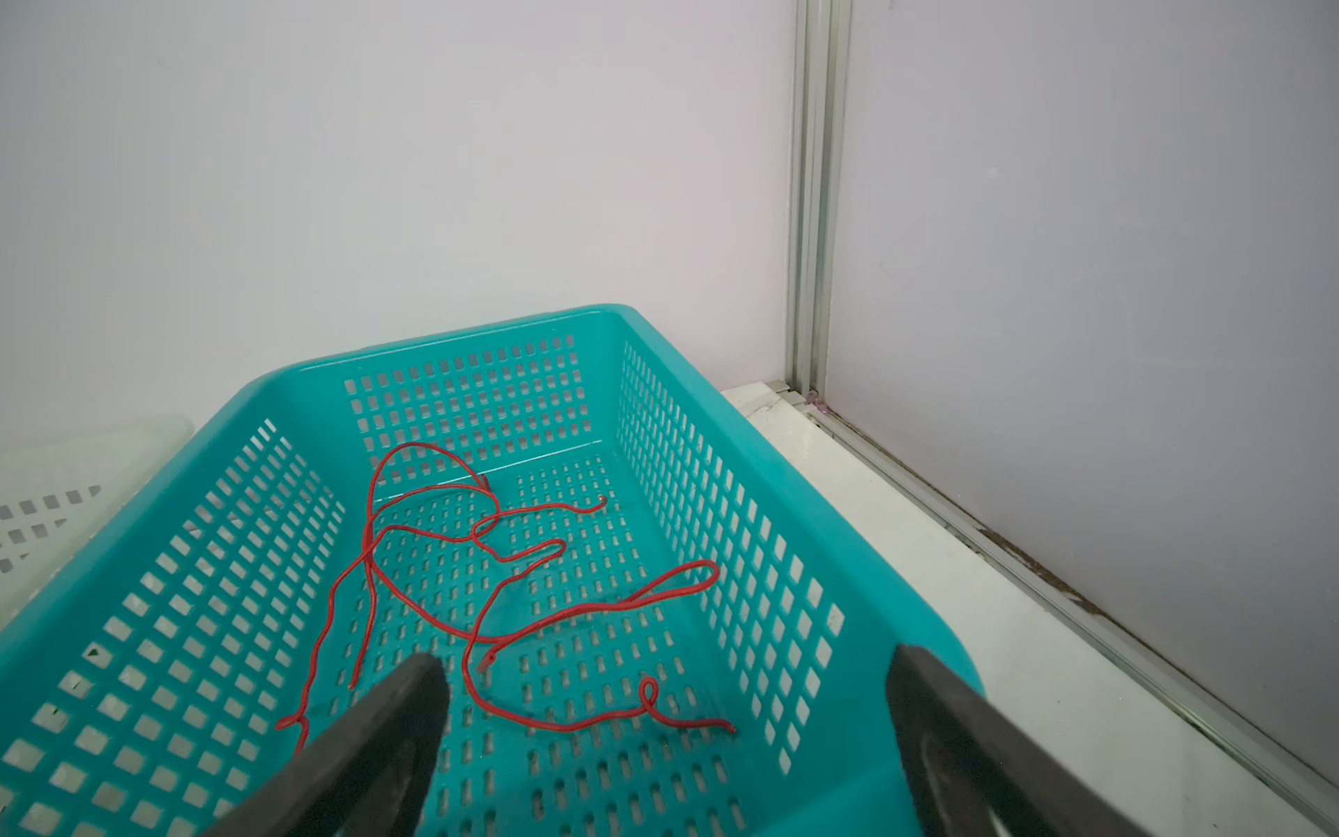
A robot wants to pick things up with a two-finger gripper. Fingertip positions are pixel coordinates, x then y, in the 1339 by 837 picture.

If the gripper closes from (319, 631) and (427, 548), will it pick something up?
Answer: No

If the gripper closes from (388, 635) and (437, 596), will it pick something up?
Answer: Yes

